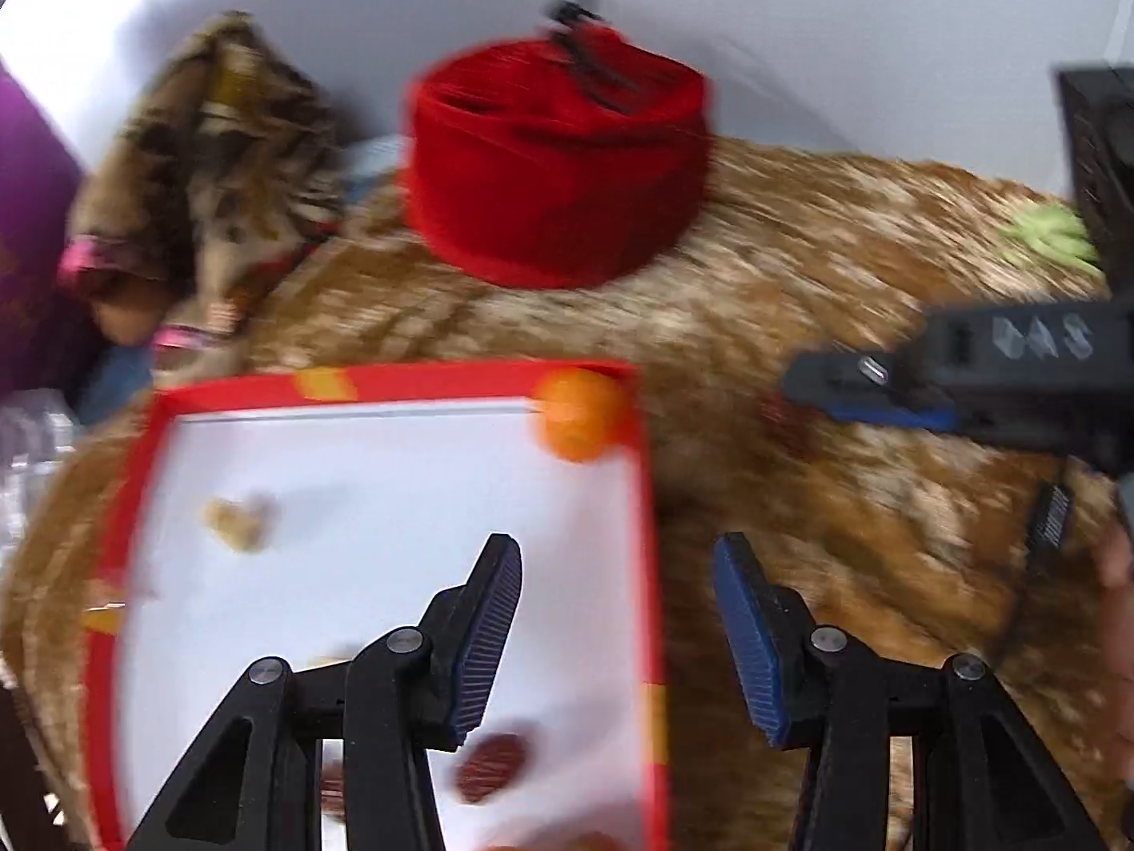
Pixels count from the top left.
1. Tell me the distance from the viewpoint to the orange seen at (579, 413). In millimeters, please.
The orange seen at (579, 413) sits about 170 mm away.
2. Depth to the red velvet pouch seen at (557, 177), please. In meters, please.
Roughly 0.185 m.
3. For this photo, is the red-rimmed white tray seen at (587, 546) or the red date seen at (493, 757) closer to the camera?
the red date
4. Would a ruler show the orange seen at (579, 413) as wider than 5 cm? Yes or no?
No.
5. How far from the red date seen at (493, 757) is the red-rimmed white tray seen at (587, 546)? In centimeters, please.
My estimate is 8.3 cm.
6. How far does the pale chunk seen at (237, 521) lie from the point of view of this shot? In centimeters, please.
I'd say 16.2 cm.
